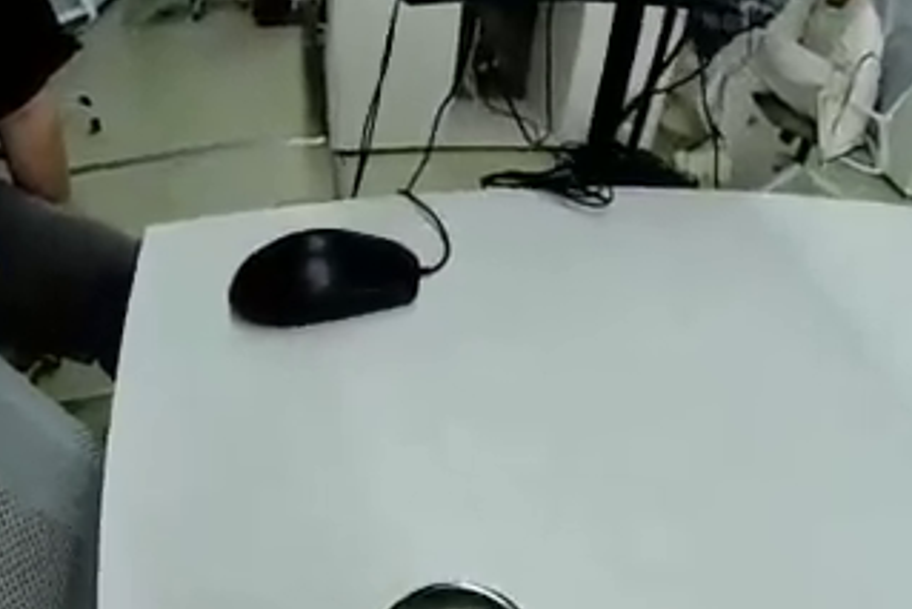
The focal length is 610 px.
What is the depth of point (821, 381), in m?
0.346
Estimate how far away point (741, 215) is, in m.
0.474
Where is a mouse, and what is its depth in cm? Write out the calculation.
Position in the image: (324, 273)
Endpoints: (235, 277), (421, 277)
Size in pixels = 421 - 235 = 186 px
Physical size ≈ 10.9 cm
Depth = focal length · physical size / size in pixels = 610 · 10.9 / 186 = 35.7 cm
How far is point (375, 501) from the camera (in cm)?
27.2
